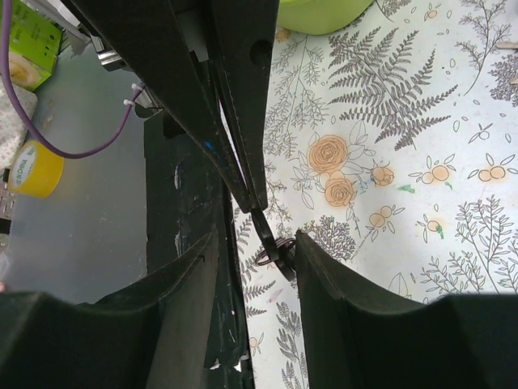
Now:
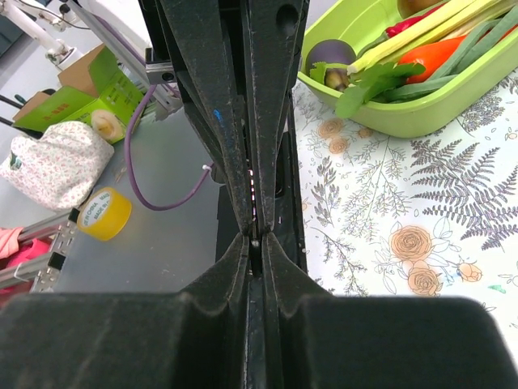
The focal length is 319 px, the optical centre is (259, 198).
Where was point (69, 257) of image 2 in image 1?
[14, 220]
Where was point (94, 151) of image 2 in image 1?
[10, 102]
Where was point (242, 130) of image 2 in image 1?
moved
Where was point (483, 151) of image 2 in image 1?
[402, 38]
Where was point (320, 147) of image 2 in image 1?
hidden
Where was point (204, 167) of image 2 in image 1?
[125, 102]
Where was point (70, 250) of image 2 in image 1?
[14, 212]
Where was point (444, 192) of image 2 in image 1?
[361, 92]
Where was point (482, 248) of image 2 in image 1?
[395, 148]
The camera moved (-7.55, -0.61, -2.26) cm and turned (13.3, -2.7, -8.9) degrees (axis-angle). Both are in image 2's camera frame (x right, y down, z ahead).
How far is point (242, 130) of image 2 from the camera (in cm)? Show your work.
Same point in image 1: it moved, so can't triangulate
Estimated depth ≈ 12.2 cm
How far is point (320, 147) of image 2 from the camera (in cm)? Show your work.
Same point in image 1: hidden, so can't triangulate
Estimated depth ≈ 46.0 cm
